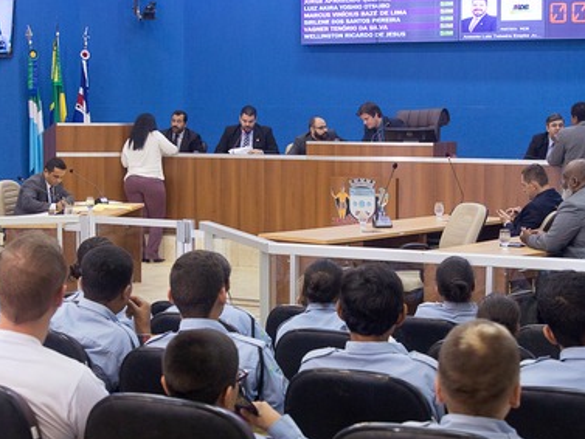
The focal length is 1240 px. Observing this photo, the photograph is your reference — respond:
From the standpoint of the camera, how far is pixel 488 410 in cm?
233

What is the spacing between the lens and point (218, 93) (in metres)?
14.3

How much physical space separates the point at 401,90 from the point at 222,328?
9.91 meters

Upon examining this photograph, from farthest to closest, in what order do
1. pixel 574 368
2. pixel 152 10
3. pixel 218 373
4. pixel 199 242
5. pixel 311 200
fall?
pixel 152 10, pixel 311 200, pixel 199 242, pixel 574 368, pixel 218 373

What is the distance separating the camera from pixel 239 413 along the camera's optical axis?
2608 millimetres

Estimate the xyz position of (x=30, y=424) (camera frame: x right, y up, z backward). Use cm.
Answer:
(-52, -40, -241)

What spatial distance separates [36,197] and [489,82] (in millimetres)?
5590

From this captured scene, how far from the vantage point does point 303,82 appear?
45.5ft

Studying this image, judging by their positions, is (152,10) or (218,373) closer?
(218,373)

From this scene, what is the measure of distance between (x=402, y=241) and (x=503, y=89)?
460cm

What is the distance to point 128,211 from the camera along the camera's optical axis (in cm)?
1017

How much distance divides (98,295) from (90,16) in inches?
398

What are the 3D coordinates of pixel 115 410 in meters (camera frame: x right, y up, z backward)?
(-0.34, -0.36, -2.35)

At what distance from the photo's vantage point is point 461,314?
15.8 ft

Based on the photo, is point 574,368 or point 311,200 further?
point 311,200

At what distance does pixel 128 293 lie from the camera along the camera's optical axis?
162 inches

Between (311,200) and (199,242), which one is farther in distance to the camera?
(311,200)

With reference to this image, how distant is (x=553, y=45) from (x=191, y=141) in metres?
3.74

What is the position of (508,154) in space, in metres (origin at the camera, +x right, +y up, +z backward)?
(2.22, 0.67, -12.86)

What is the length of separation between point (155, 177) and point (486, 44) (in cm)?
371

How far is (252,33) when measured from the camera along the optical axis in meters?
14.1

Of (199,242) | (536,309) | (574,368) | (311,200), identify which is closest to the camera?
(574,368)

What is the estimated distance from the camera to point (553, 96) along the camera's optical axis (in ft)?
41.5
